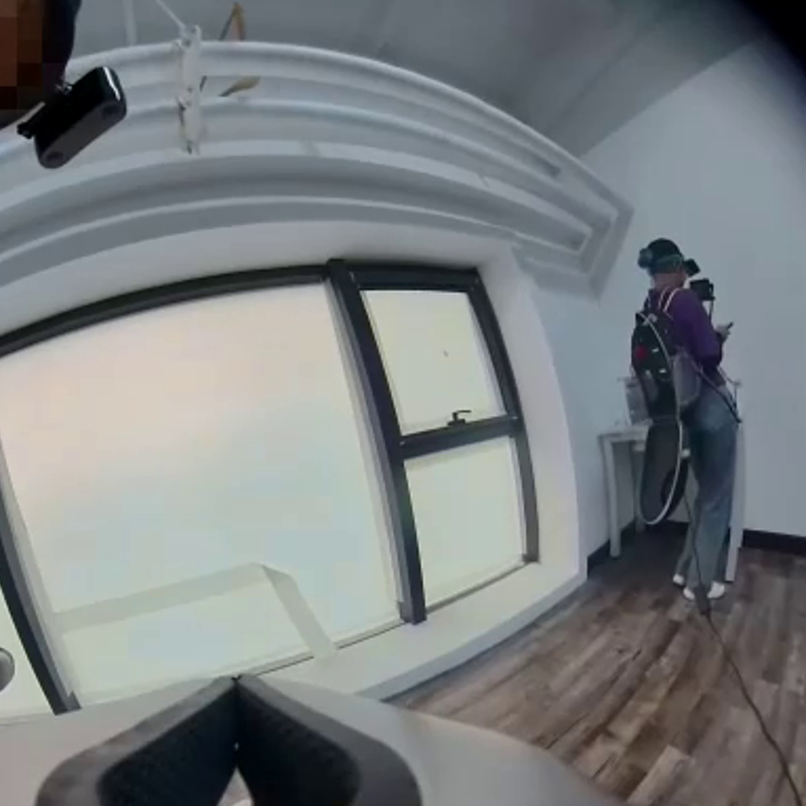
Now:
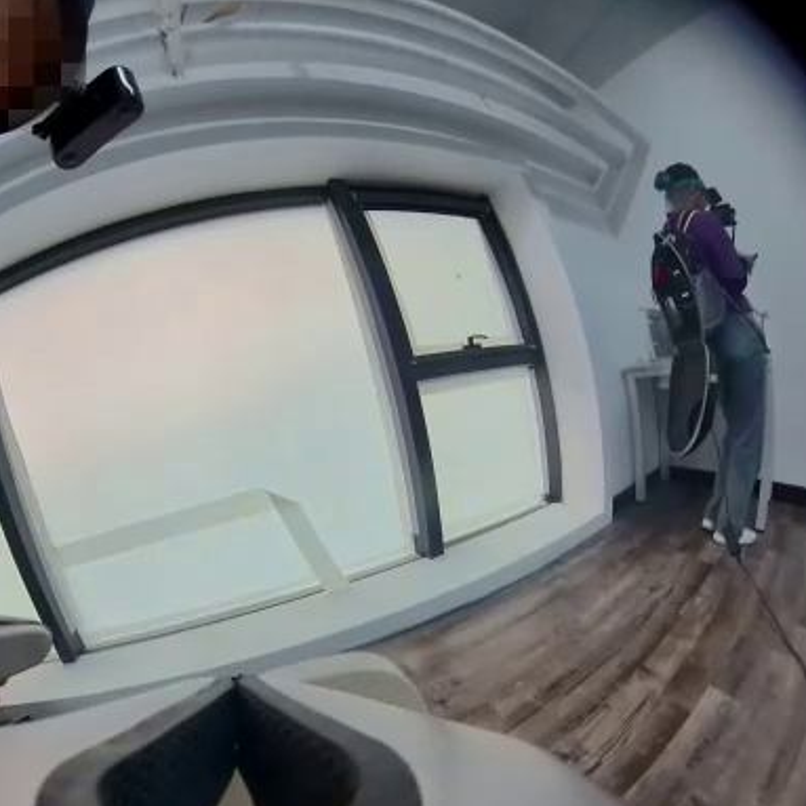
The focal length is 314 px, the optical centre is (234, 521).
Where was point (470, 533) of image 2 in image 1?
[452, 597]
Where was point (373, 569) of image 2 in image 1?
[360, 635]
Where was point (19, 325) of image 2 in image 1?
[24, 388]
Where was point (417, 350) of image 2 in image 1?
[405, 428]
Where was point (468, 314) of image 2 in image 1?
[454, 390]
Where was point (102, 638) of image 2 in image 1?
[97, 700]
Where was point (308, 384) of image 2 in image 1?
[302, 462]
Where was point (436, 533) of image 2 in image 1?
[419, 600]
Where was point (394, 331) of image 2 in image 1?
[383, 407]
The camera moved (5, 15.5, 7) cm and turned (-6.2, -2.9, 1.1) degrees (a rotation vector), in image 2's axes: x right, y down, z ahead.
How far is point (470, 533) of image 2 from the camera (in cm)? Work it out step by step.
Same point in image 1: (452, 597)
Lens distortion: too large to triangulate
Estimated depth ≈ 131.7 cm
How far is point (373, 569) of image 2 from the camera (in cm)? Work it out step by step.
Same point in image 1: (360, 635)
Lens distortion: too large to triangulate
Estimated depth ≈ 131.6 cm
